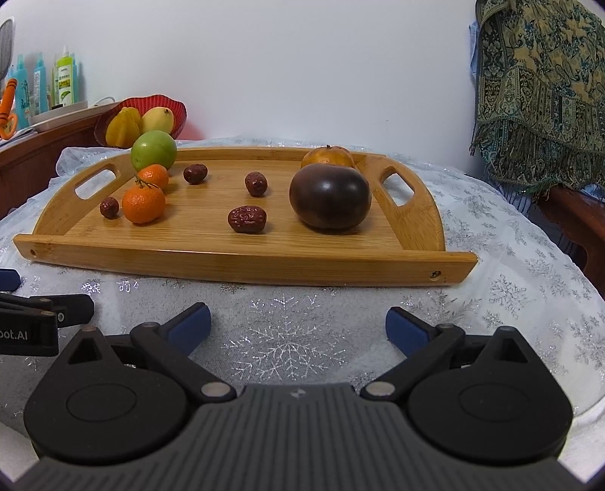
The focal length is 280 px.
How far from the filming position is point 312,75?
1.904 feet

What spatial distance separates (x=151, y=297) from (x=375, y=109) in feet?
2.085

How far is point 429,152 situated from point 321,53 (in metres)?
0.366

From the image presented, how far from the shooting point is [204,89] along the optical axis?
0.609 m

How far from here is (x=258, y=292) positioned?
171 mm

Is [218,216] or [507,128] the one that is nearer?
[218,216]

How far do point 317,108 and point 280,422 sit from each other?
0.678 metres

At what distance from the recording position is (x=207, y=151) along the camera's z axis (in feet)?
1.212

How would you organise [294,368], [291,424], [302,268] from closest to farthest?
[291,424], [294,368], [302,268]

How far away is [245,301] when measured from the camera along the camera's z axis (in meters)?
0.164

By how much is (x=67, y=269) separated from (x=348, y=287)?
0.220 metres

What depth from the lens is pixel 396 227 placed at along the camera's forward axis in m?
0.226

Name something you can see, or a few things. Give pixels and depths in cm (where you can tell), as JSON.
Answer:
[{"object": "round dark purple fruit", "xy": [330, 196], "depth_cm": 19.6}, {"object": "rectangular bamboo tray", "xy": [235, 261], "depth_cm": 16.2}, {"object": "small red dates", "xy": [247, 219], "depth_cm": 20.3}, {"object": "fringed green-and-gold shawl", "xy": [541, 91]}]

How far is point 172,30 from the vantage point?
518mm

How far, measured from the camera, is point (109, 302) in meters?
0.154

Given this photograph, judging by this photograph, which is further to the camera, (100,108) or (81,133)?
(100,108)

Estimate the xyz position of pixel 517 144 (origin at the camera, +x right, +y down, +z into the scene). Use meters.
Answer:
(0.473, -0.212, 0.450)

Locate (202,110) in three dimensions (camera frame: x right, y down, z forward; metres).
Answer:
(-0.251, -0.339, 0.638)
